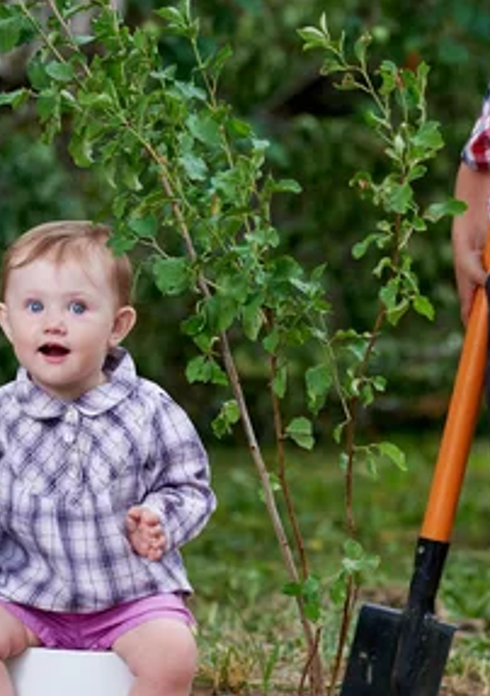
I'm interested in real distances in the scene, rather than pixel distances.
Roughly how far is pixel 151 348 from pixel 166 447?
4894 millimetres

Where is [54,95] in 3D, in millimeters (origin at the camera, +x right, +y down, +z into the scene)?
(-287, -380, 3270)

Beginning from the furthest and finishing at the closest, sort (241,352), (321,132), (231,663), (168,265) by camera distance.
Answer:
1. (241,352)
2. (321,132)
3. (231,663)
4. (168,265)

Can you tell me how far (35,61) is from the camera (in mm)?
3336

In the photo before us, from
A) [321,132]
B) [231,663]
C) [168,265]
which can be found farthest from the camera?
[321,132]

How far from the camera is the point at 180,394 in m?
8.52

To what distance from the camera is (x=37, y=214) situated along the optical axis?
7.98 metres

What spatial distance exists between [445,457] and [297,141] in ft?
14.4

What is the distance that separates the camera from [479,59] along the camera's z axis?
305 inches

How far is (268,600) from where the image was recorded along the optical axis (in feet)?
17.7

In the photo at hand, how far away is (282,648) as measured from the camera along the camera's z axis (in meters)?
4.65

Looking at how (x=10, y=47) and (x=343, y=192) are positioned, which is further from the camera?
(x=343, y=192)

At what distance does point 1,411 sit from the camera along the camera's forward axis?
3.40 m

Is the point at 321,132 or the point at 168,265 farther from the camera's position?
the point at 321,132

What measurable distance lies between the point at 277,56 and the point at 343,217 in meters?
0.68

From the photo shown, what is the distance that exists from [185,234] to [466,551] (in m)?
3.25

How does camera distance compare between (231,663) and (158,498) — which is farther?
(231,663)

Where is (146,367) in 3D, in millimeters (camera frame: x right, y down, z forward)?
(-368, 73, 8153)

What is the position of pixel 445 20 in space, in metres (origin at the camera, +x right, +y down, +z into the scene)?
(0.55, -0.91, 5.97)

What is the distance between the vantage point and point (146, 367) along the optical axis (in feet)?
26.7

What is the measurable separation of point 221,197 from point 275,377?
29cm

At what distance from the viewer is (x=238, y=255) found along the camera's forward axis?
3.26 m

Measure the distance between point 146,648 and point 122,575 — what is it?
0.13 metres
